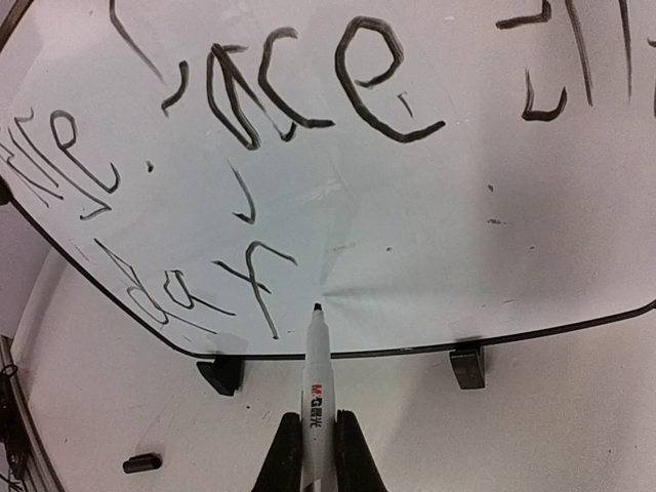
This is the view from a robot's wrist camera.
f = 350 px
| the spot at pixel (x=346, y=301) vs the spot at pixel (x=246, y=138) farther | spot at pixel (x=346, y=301) |
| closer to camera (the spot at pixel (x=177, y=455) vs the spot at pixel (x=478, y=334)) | spot at pixel (x=478, y=334) |
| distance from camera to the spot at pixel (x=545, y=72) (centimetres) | 6.3 |
